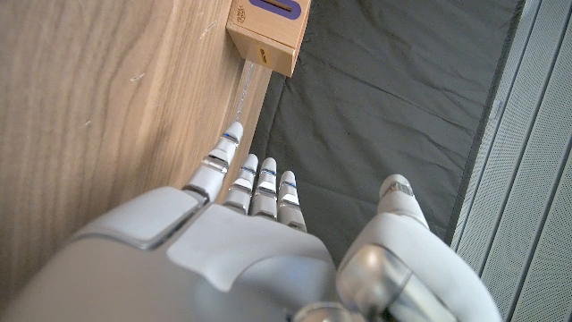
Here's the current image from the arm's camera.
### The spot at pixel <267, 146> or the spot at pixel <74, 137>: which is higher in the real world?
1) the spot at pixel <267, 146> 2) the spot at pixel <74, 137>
1

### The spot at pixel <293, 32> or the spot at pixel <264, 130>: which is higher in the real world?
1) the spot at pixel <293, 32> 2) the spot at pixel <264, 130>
1

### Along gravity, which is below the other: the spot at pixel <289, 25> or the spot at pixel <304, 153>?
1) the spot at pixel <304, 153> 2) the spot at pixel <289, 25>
2

